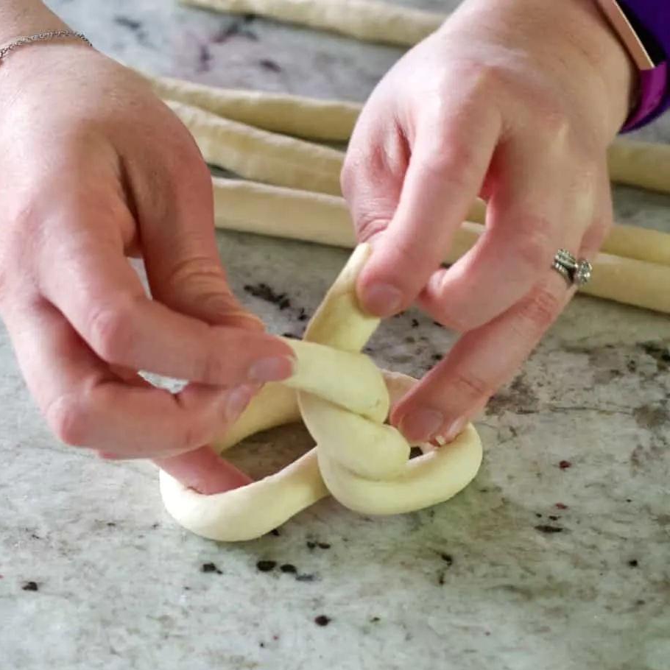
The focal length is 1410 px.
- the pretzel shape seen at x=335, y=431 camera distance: 0.47 metres
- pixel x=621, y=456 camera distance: 0.53 metres
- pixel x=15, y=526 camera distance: 0.51 metres
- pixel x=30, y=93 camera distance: 0.43 metres
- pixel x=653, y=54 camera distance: 0.51 metres
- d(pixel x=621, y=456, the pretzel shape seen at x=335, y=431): 0.13 metres
